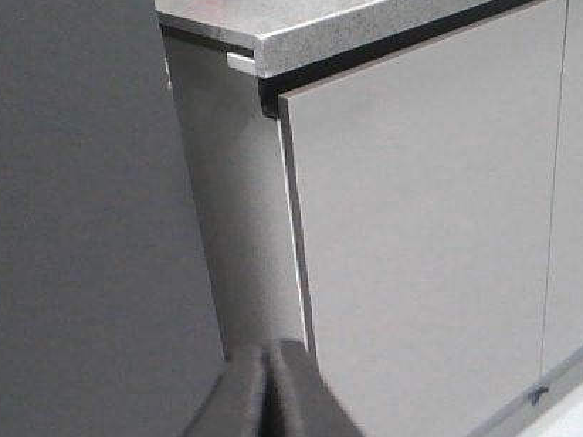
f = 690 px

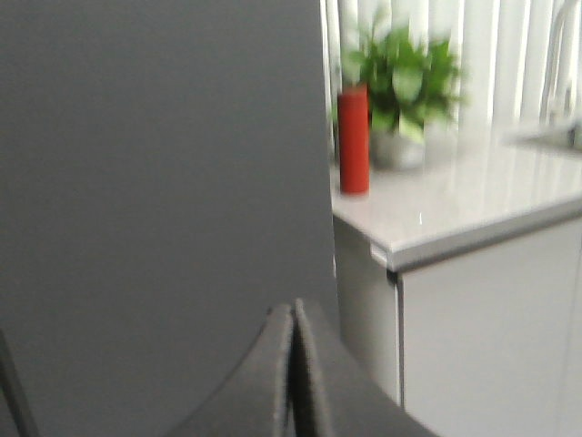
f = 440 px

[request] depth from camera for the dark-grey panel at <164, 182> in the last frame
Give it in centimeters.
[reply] 51.9
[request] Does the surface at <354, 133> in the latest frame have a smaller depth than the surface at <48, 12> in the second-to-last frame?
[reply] no
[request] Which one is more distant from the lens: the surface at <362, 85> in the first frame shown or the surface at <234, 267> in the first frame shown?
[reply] surface at <234, 267> in the first frame shown
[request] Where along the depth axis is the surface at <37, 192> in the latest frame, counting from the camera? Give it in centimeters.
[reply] 46.5
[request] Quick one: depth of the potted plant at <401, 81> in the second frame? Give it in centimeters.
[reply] 106.5
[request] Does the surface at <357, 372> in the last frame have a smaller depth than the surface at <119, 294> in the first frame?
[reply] yes
